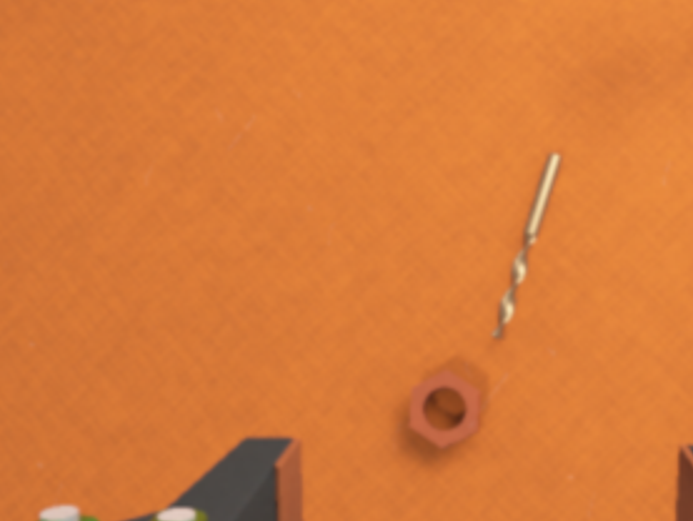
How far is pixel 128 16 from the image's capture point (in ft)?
1.671

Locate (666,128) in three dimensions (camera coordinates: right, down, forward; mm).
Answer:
(160, -66, 447)

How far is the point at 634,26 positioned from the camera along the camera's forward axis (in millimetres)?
460

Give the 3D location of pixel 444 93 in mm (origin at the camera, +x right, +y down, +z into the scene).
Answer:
(51, -84, 471)

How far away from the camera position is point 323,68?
1.590ft

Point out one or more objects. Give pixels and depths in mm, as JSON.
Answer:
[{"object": "nut", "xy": [424, 399], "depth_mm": 424}]

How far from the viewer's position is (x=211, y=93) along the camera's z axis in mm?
493

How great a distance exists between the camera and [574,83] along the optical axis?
460 millimetres

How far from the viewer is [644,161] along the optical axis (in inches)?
17.54

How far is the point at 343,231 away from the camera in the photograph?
465 mm

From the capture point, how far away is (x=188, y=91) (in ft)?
1.624
